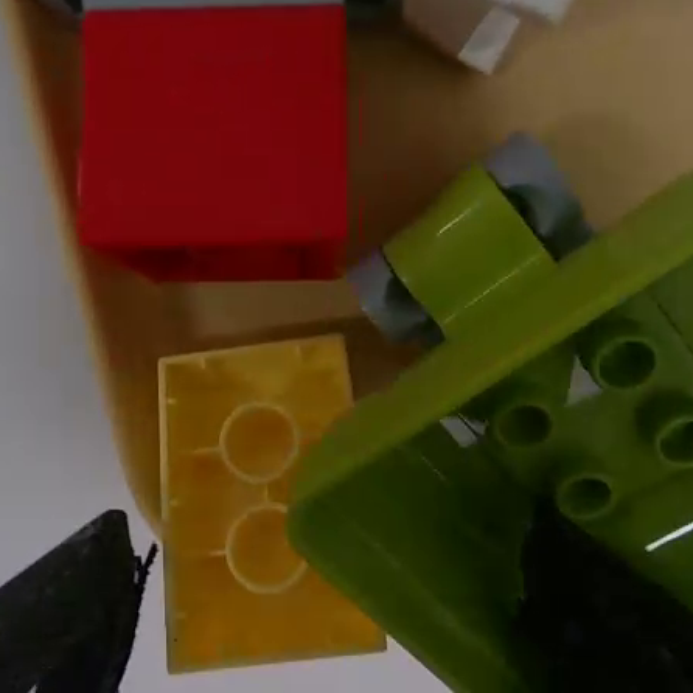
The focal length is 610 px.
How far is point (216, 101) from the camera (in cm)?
7.2
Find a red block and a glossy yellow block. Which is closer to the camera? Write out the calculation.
Red block: pixel (213, 132), depth ≈ 7.2 cm
Glossy yellow block: pixel (244, 409), depth ≈ 9.9 cm
Depths: 7.2 < 9.9
Answer: red block
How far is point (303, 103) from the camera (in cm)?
7.2
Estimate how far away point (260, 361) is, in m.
0.101
